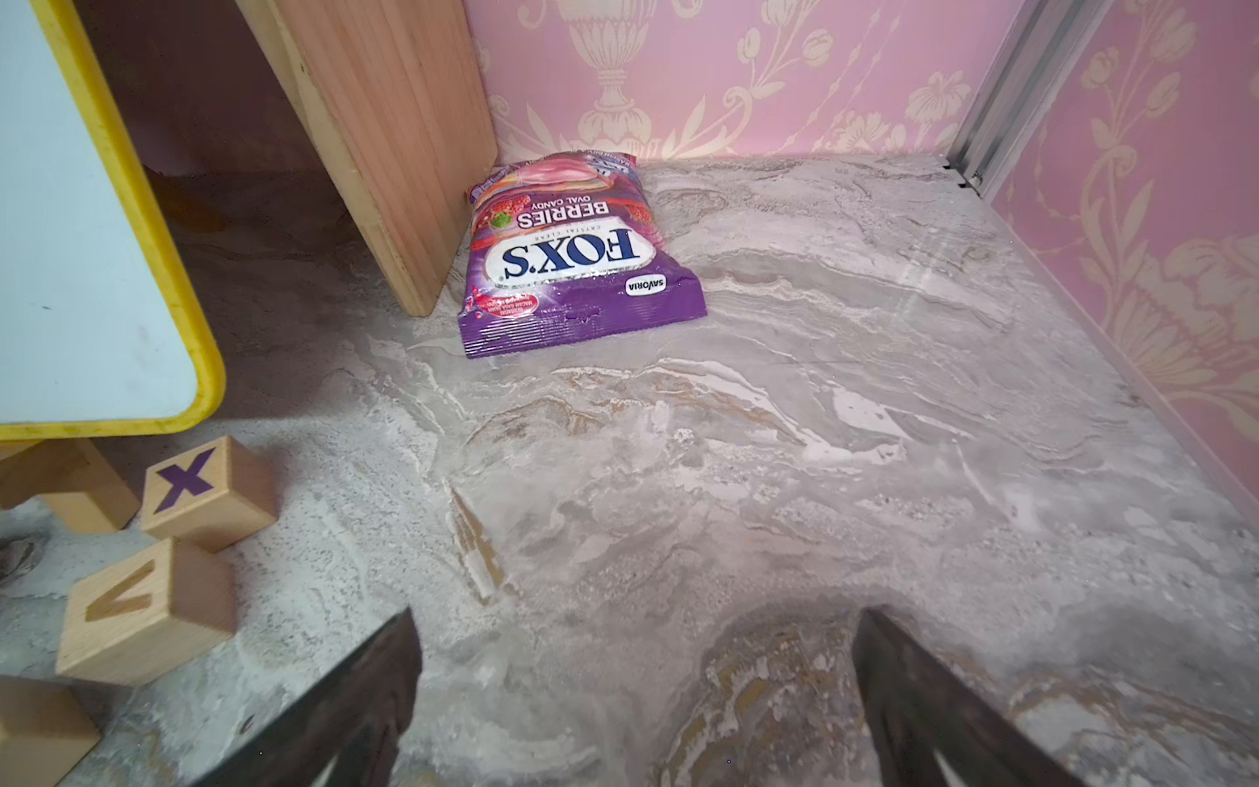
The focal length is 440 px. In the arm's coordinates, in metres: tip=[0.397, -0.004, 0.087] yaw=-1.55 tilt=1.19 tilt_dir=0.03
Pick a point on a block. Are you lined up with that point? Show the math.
Block: at (151, 610)
Where the gripper would land if lowered vertically: (636, 700)
Offset right in the image: about -0.158 m
Offset up in the image: about 0.017 m
Image right, in the arm's axes = (cos(yaw), sin(yaw)) = (cos(-1.55), sin(-1.55)) = (0.021, -1.000)
Image up, in the arm's axes = (-sin(yaw), cos(yaw)) = (1.000, 0.021)
Move = offset right * image right + offset up * image up = -0.158 * (0.021, -1.000) + 0.017 * (1.000, 0.021) = (0.014, 0.158) m
New position = tip + move = (0.397, -0.004) + (0.014, 0.158) = (0.411, 0.154) m
Distance to move = sqrt(0.014^2 + 0.158^2) = 0.159 m
Lined up (within 0.02 m)? 0.159 >= 0.02, so no
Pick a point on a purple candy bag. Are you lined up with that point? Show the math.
Purple candy bag: at (570, 269)
Where the gripper would land if lowered vertically: (636, 700)
Offset right in the image: about -0.036 m
Offset up in the image: about 0.183 m
Image right, in the arm's axes = (cos(yaw), sin(yaw)) = (cos(-1.55), sin(-1.55)) = (0.021, -1.000)
Image up, in the arm's axes = (-sin(yaw), cos(yaw)) = (1.000, 0.021)
Move = offset right * image right + offset up * image up = -0.036 * (0.021, -1.000) + 0.183 * (1.000, 0.021) = (0.182, 0.040) m
New position = tip + move = (0.397, -0.004) + (0.182, 0.040) = (0.579, 0.036) m
Distance to move = sqrt(0.182^2 + 0.040^2) = 0.186 m
Lined up (within 0.02 m)? 0.186 >= 0.02, so no
